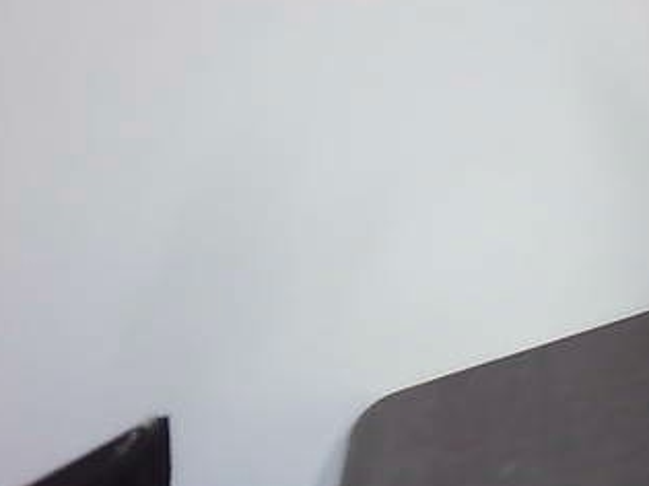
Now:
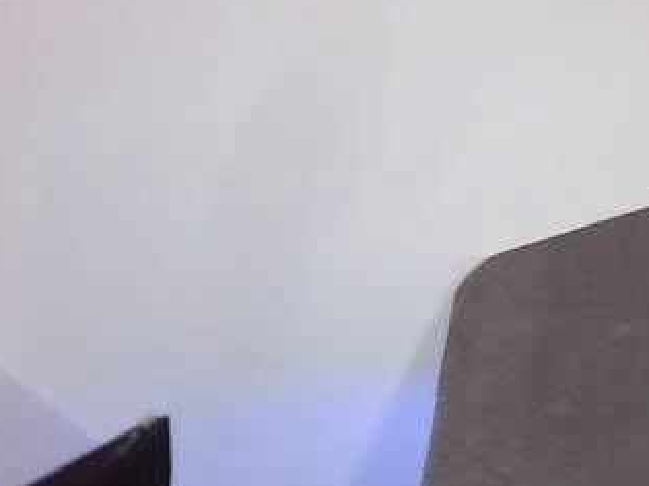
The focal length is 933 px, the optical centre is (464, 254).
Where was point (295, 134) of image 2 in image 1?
[190, 279]
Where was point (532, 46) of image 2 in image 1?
[421, 199]
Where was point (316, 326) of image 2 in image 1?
[205, 470]
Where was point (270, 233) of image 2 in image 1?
[161, 376]
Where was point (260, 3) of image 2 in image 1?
[159, 155]
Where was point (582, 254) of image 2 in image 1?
[471, 394]
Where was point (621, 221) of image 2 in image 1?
[507, 361]
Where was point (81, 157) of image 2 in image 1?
out of view
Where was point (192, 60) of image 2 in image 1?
[88, 208]
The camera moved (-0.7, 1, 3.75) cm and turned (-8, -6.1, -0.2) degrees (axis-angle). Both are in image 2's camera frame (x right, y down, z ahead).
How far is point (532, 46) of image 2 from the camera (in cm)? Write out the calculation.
Same point in image 1: (421, 199)
Lens distortion: small
Without the rotation = (421, 199) rotated by (8, 6.1, 0.2) degrees = (521, 66)
Disparity in y = 66 − 46 = 20 px
Pixels from centre = 66 − 254 = -188 px
Depth = (focal length × move down − pixels from centre × move ahead) ÷ disparity = (933 × 1 − (-188) × 3.75) ÷ 20 = (933 − (-705)) ÷ 20 = 1638 ÷ 20 = 81.9 cm
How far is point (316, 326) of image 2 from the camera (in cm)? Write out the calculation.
Same point in image 1: (205, 470)
Lens distortion: small
Without the rotation = (205, 470) rotated by (8, 6.1, 0.2) degrees = (313, 332)
Disparity in y = 332 − 326 = 6 px, too small to triangulate
Depth ≈ 109.3 cm
